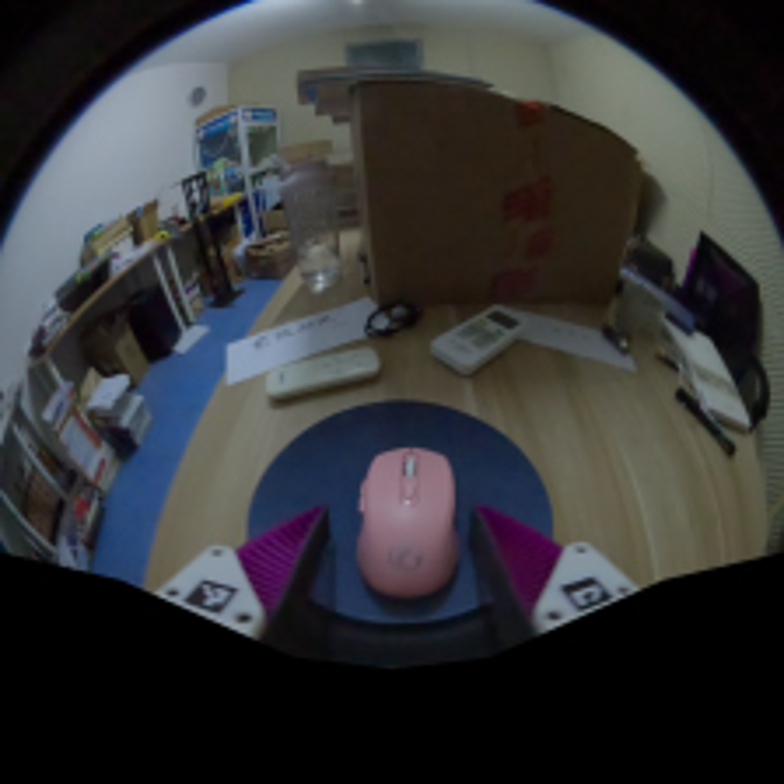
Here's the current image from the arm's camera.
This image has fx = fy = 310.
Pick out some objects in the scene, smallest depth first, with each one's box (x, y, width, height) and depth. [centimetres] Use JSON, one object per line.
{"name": "pink computer mouse", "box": [357, 448, 101, 150], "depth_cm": 15.2}
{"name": "dark blue round mousepad", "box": [248, 402, 305, 221], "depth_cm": 24.1}
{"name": "cardboard box", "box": [350, 80, 294, 224], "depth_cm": 29.8}
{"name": "white remote control", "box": [266, 346, 116, 53], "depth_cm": 31.1}
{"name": "white remote control", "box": [430, 304, 95, 70], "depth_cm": 31.8}
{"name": "white paper sheet", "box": [518, 312, 119, 59], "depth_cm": 35.4}
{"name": "clear plastic bottle", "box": [280, 161, 63, 133], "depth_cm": 35.8}
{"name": "white paper sheet", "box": [228, 298, 150, 87], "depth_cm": 36.2}
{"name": "cardboard box", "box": [245, 234, 49, 46], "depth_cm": 227.5}
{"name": "cardboard box", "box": [259, 210, 28, 24], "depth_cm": 260.6}

